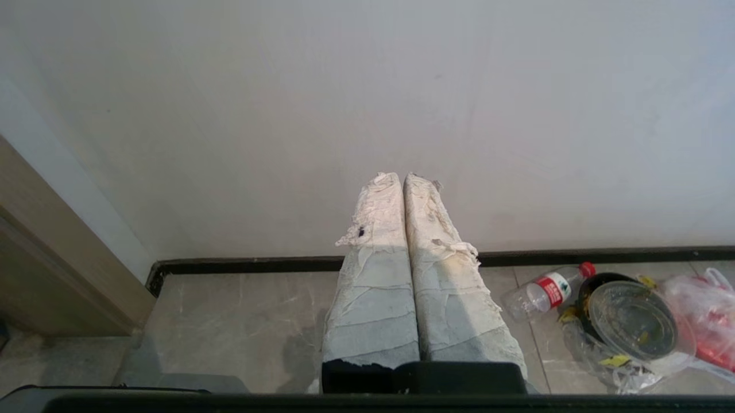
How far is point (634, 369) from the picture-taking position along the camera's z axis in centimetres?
63.7

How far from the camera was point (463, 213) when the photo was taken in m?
0.731

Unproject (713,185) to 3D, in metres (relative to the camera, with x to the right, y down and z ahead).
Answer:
(0.660, -0.043, 0.699)

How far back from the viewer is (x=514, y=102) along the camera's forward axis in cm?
55.0

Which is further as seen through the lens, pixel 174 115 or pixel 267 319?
pixel 267 319

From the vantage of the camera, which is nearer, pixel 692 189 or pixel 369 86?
pixel 369 86

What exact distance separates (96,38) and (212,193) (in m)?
0.289

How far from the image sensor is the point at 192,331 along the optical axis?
76.4 cm

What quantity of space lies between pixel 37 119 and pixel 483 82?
0.660m

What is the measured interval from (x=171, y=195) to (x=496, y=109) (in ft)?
1.920

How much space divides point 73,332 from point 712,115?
122.4 cm

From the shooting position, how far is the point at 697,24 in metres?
0.473

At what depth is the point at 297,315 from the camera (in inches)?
30.88

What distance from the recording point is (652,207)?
74.0 centimetres

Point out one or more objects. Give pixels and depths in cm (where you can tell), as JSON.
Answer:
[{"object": "clear plastic bottle", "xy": [545, 289]}, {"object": "reddish bag", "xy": [706, 320], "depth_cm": 75.2}, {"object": "round clear lid", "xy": [632, 320]}]

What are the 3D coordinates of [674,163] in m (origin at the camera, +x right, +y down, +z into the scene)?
(0.546, -0.080, 0.651)

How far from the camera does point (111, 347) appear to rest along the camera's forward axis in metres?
0.747
